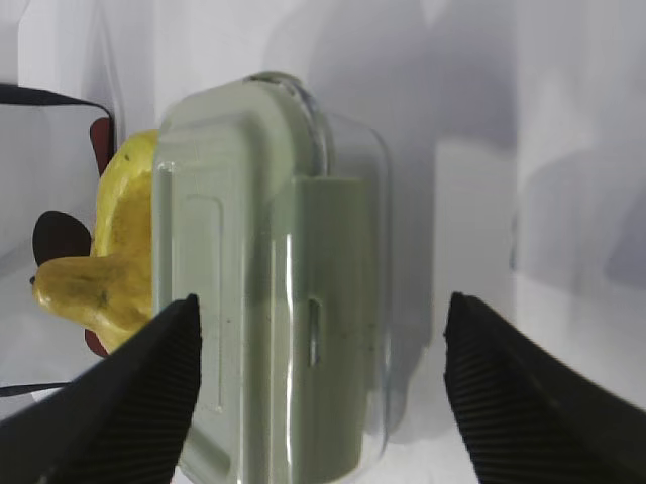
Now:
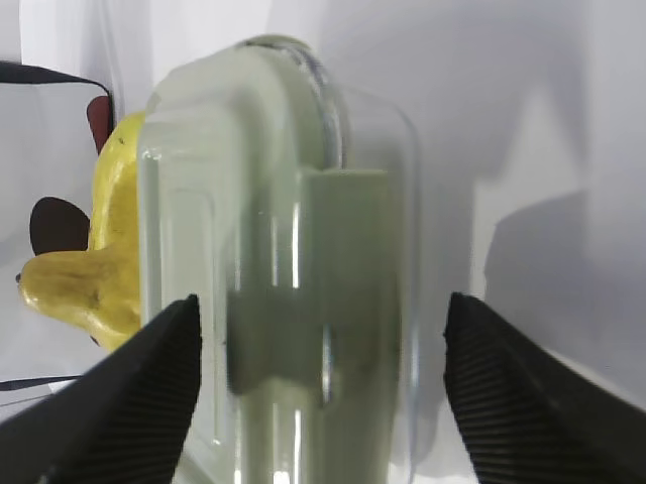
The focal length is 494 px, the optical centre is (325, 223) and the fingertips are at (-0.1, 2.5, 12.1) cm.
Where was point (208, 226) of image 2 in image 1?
[217, 227]
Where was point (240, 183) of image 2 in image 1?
[249, 187]
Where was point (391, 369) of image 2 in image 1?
[366, 341]
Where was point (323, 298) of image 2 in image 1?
[312, 282]
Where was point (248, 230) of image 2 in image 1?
[252, 229]
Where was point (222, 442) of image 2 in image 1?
[225, 408]
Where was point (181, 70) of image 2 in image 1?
[193, 97]
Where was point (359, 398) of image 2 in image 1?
[341, 361]
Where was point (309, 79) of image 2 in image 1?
[301, 106]
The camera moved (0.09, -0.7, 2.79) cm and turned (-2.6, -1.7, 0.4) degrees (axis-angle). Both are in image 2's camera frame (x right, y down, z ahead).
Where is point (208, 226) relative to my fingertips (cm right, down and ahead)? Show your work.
Same point in image 1: (217, 227)
Lens distortion: small
Corrected for the turn = (217, 227) rotated by (2.6, 1.7, -0.4) degrees = (232, 205)
Shift in x = 232 - 208 = 24 px
Pixels from centre = 232 - 325 = -93 px
Depth = (focal length * move right - pixels from centre * move ahead) / shift = (494 * 0.09 - (-93) * 2.79) / 24 = (44.46 - (-259.47)) / 24 = 303.93 / 24 = 12.7 cm
Right of the camera = (x - centre x) * depth / focal length = (208 - 325) * 12.7 / 494 = -3.0 cm
Down from the camera = (y - centre y) * depth / focal length = (226 - 223) * 12.7 / 494 = 0.1 cm
From the fingertips = (right, down, depth) - fingertips = (-3.0, 0.1, 12.7) - (-0.1, 2.5, 12.1) = (-2.9, -2.4, 0.6) cm
Between the fingers? no
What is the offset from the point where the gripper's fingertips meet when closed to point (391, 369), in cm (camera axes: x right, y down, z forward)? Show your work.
Same point in image 1: (366, 341)
Lens distortion: small
Corrected for the turn = (366, 341) rotated by (2.6, 1.7, -0.4) degrees = (381, 318)
Shift in y = 318 - 369 = -51 px
Pixels from centre = 318 - 223 = 95 px
Depth = (focal length * move down - pixels from centre * move ahead) / shift = (494 * (-0.7) - 95 * 2.79) / (-51) = (-345.8 - 265.05) / (-51) = -610.85 / (-51) = 12.0 cm
Right of the camera = (x - centre x) * depth / focal length = (391 - 325) * 12.0 / 494 = 1.6 cm
Down from the camera = (y - centre y) * depth / focal length = (369 - 223) * 12.0 / 494 = 3.5 cm
From the fingertips = (right, down, depth) - fingertips = (1.6, 3.5, 12.0) - (-0.1, 2.5, 12.1) = (1.7, 1.0, -0.1) cm
Between the fingers? yes
